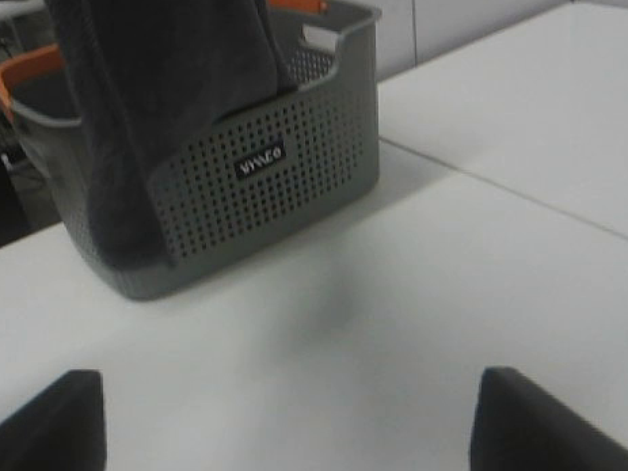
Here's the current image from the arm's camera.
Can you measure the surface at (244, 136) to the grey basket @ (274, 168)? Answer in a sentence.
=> The real-world distance between the surface at (244, 136) and the grey basket @ (274, 168) is approximately 1.7 inches.
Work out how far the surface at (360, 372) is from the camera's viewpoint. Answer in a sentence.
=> Looking through the camera, the surface at (360, 372) is about 18.6 inches away.
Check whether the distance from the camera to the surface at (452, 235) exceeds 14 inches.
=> yes
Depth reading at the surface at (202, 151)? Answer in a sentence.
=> The image puts the surface at (202, 151) at a depth of 20.1 inches.
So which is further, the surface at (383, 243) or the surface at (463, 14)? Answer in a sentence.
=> Depth comparison of the surface at (383, 243) and the surface at (463, 14): the farther is the surface at (463, 14).
